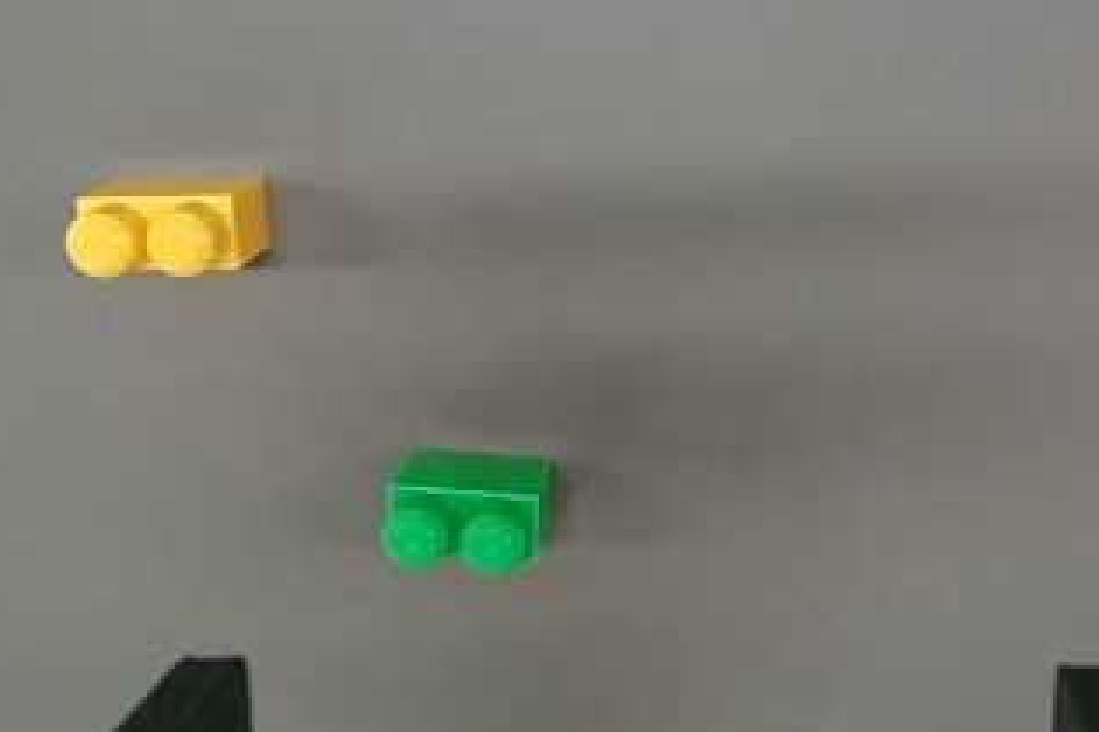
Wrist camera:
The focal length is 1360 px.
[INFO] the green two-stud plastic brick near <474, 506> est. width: 64 mm.
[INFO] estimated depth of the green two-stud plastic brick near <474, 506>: 556 mm.
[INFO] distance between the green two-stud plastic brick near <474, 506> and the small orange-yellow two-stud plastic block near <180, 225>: 161 mm.
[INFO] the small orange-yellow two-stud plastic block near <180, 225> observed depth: 521 mm.
